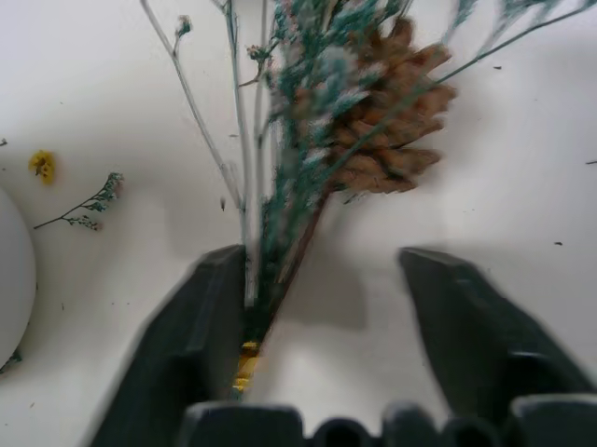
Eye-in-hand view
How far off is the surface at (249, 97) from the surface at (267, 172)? about 26 millimetres
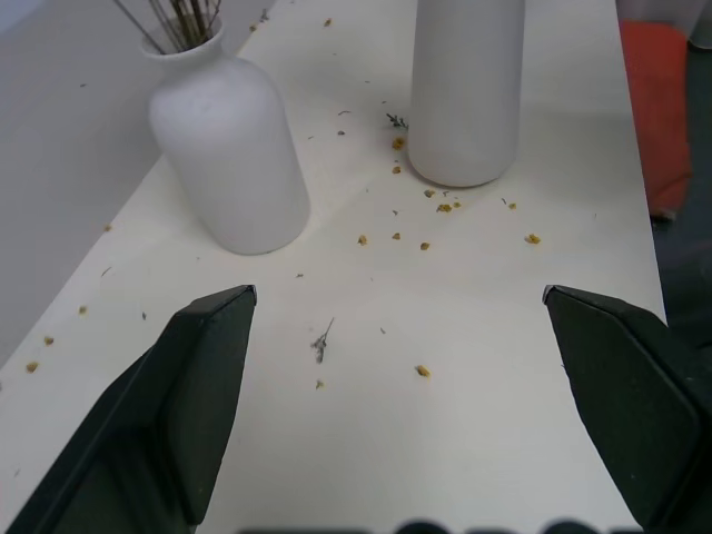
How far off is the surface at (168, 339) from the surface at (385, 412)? about 173 millimetres
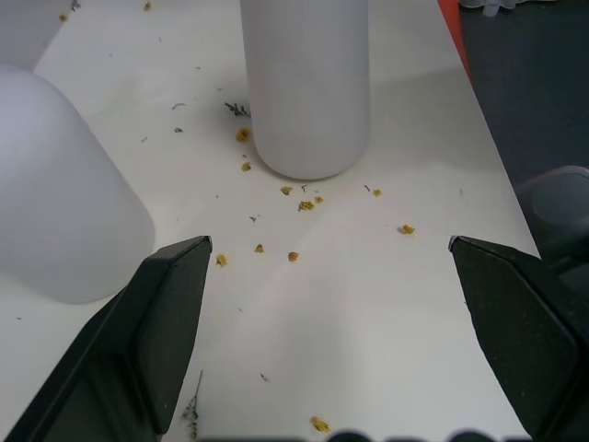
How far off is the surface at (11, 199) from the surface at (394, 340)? about 177 millimetres
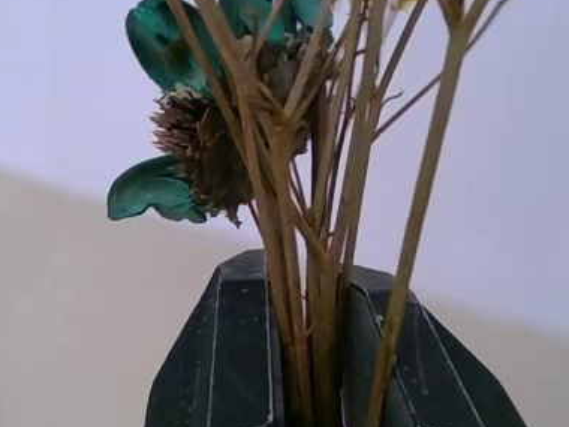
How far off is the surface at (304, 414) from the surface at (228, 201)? about 38 millimetres
